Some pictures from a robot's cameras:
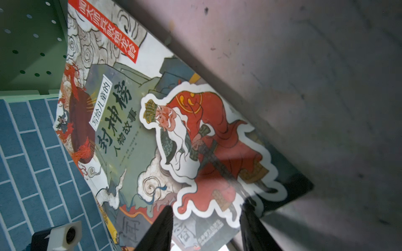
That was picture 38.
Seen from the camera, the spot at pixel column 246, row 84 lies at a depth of 7.7 cm.
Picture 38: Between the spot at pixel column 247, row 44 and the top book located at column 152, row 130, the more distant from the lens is the top book located at column 152, row 130.
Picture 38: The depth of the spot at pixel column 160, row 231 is 7.1 cm.
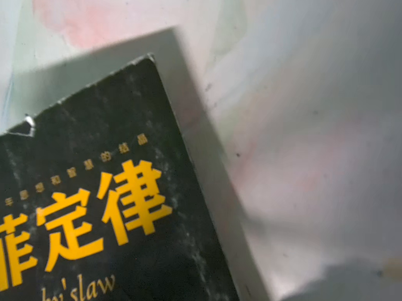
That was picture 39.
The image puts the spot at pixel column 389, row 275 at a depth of 7.5 cm.
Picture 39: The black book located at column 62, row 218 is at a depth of 10.0 cm.
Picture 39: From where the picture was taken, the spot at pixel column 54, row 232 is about 9.8 cm away.
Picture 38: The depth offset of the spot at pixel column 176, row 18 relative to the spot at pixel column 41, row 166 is -37.0 cm.
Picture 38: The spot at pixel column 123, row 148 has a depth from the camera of 13.6 cm.
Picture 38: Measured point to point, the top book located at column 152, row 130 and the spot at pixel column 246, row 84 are 7.8 cm apart.
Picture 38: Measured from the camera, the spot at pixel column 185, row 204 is 10.7 cm away.
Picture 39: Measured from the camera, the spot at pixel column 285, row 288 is 8.9 cm away.
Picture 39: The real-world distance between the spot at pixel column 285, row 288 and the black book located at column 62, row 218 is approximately 8.8 cm.
